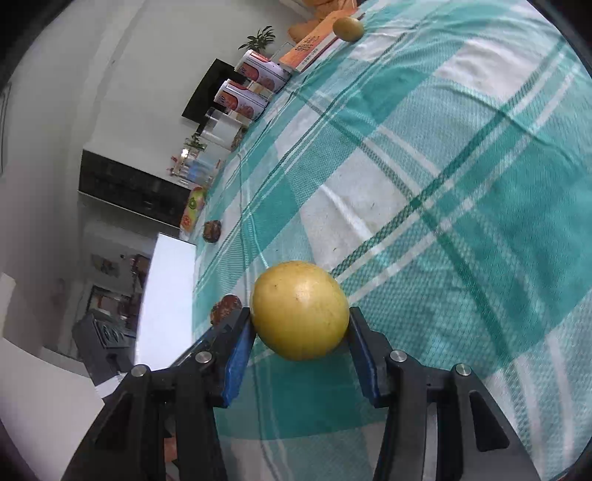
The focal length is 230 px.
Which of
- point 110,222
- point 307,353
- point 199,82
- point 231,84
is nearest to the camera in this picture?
point 307,353

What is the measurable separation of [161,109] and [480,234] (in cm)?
324.1

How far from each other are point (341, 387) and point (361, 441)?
36 millimetres

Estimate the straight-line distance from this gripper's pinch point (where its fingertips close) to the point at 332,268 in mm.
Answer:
40

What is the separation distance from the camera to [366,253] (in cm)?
13.1

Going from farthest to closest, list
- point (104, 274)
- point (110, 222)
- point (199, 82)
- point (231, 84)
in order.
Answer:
point (104, 274), point (110, 222), point (199, 82), point (231, 84)

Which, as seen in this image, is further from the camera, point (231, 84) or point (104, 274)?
point (104, 274)

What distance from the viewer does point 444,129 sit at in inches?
4.08

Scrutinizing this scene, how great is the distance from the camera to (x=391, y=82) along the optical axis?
0.491ft

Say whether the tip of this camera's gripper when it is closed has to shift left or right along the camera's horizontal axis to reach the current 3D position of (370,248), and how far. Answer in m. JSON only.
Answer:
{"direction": "right", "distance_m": 0.040}

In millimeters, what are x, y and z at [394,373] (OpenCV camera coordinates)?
(33, 41, 66)

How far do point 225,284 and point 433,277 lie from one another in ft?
0.83

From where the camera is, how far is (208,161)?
20.78 inches

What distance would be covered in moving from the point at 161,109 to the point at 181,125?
365 millimetres

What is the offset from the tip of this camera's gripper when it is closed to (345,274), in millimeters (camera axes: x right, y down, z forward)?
(27, -24, 9)

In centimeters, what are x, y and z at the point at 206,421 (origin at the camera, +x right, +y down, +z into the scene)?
(-2.4, 4.4, 4.4)

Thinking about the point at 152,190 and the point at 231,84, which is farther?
the point at 152,190

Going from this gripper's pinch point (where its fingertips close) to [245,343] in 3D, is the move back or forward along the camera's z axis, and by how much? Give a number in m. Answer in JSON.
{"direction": "back", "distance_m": 0.039}

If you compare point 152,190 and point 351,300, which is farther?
point 152,190

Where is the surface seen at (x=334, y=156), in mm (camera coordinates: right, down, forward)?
(30, -86, 185)

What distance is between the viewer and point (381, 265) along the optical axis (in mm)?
120

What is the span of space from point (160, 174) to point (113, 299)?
359.1cm

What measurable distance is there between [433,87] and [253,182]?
0.27 meters

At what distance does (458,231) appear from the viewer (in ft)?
0.29

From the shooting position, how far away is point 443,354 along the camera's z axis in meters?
0.08

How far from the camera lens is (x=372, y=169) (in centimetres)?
14.5

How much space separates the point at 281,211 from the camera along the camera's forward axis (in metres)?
0.23
